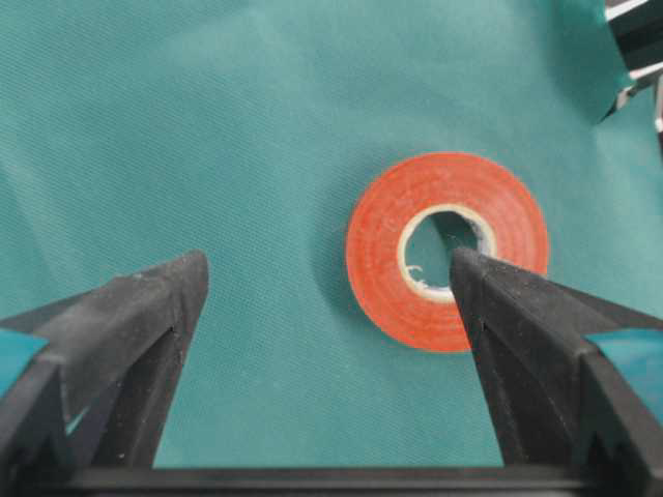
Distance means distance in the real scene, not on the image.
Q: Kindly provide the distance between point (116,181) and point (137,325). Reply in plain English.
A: The vector from point (116,181) to point (137,325) has a length of 15.2 cm.
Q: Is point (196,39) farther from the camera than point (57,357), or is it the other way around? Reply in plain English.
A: Between point (196,39) and point (57,357), the one lying at greater depth is point (196,39).
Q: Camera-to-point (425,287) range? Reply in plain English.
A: Point (425,287) has a depth from the camera of 25.7 cm.
